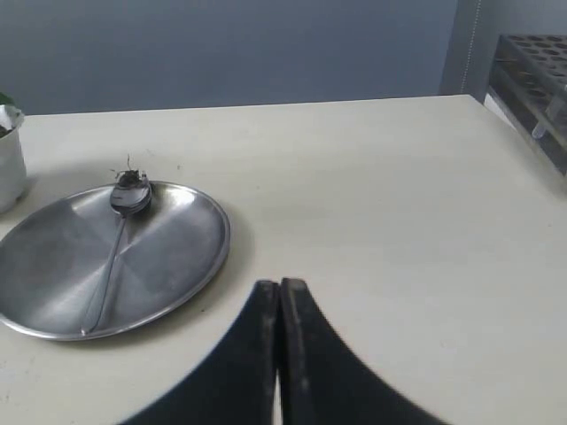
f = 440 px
point (234, 310)/point (59, 119) closer to camera:
point (234, 310)
point (423, 190) range from camera (mm):
479
camera depth of point (239, 198) (mm):
472
depth to point (66, 146) (mm):
574
depth order point (322, 292) vs point (248, 239) - farther:
point (248, 239)
measured distance point (239, 198) to point (66, 146) (mm):
266
